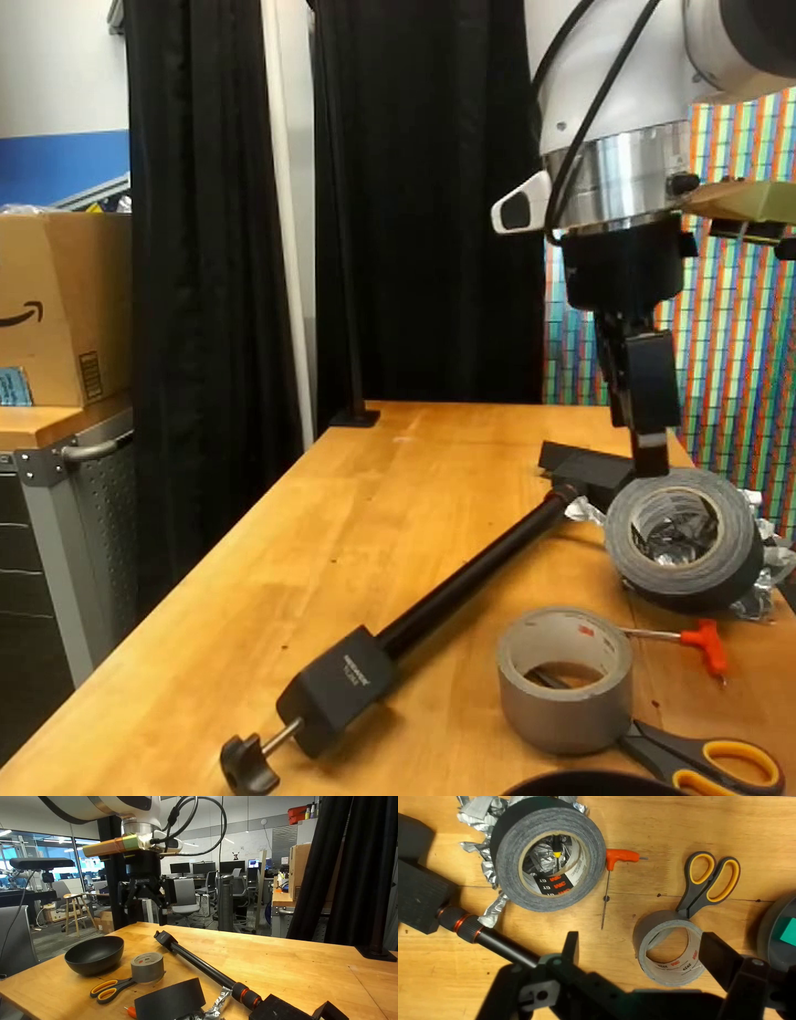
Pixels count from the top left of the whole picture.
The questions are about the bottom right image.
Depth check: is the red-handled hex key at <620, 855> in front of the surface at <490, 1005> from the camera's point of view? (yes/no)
No
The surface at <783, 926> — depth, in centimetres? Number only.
32.0
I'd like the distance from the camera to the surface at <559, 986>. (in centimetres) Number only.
10.8
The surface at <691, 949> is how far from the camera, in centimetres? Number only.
33.5
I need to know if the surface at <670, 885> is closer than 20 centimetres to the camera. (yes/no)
No
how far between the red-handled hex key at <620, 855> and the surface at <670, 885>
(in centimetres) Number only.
8.7
